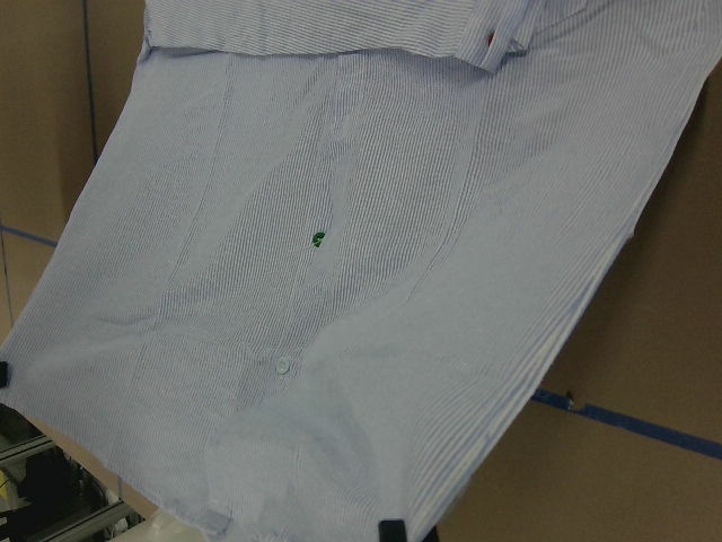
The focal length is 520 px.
The z-distance from the camera to point column 265, row 456 is 28.3 cm.
The z-distance from the camera to point column 578, row 268 is 28.3 cm.
The z-distance from the camera to point column 336, row 304 is 38.5 cm.
